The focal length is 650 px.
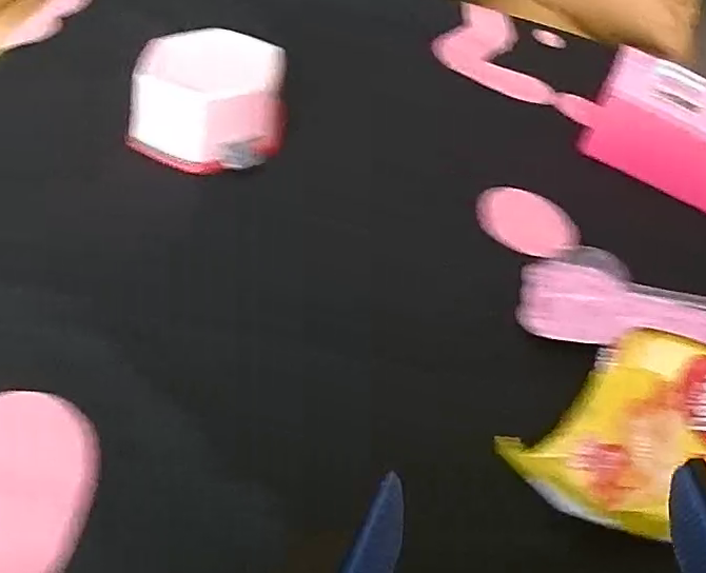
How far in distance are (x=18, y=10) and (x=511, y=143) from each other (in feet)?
1.37

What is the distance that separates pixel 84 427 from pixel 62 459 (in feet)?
0.04

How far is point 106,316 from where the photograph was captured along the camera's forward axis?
20.5 centimetres

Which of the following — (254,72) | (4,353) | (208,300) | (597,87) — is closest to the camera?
(4,353)

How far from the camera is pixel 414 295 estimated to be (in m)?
0.23

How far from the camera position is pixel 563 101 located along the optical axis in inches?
14.22

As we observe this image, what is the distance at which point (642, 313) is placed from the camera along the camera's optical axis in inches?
8.94

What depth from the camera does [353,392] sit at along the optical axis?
0.20 metres

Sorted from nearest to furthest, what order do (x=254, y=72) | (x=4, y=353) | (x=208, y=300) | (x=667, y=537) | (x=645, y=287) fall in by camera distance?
(x=667, y=537) → (x=4, y=353) → (x=208, y=300) → (x=645, y=287) → (x=254, y=72)

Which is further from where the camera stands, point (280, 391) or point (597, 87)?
point (597, 87)

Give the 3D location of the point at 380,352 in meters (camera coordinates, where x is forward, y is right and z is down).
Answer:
(0.212, 0.009, 0.021)

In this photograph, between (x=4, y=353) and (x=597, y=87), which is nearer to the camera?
(x=4, y=353)

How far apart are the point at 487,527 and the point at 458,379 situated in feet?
0.17

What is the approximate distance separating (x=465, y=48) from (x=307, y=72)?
4.48 inches

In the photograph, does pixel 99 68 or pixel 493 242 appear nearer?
pixel 493 242

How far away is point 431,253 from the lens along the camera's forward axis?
0.25 m

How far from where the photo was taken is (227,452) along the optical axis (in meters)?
0.18

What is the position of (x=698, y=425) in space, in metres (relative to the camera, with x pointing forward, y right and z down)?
(0.190, 0.114, 0.047)

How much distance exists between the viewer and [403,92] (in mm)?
332

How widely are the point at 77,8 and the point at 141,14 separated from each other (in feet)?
0.15

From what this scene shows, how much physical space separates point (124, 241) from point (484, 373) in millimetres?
138

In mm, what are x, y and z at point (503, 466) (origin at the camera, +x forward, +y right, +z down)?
(187, 44, 55)

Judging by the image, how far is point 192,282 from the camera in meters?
0.22
